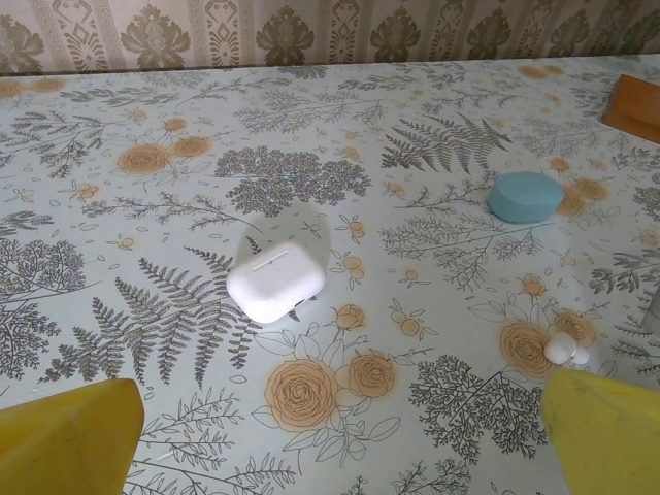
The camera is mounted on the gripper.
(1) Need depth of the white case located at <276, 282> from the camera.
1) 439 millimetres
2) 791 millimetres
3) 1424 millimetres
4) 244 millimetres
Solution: 4
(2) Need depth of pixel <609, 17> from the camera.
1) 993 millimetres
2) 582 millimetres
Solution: 2
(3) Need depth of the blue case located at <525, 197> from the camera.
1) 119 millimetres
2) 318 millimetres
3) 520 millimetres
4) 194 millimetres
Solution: 2
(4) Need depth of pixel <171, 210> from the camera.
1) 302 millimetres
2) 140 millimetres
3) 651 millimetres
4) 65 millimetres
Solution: 1
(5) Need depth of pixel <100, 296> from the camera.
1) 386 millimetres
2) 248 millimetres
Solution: 2
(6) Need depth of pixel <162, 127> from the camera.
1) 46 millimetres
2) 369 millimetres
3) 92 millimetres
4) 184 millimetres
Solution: 2
